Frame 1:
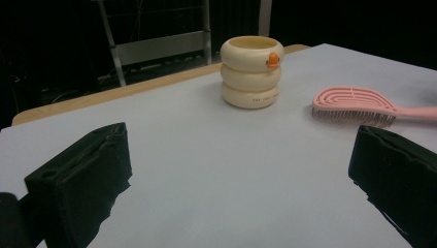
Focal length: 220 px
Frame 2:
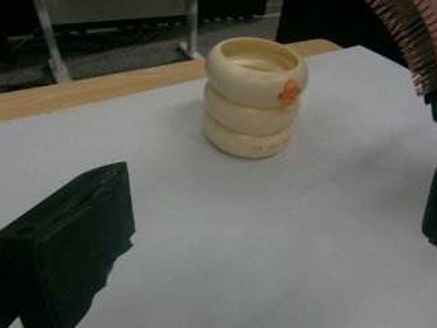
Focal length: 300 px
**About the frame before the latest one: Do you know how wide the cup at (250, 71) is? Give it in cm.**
Approx. 9.6 centimetres.

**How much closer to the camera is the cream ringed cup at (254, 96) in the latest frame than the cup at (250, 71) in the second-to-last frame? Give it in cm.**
7.2 centimetres.

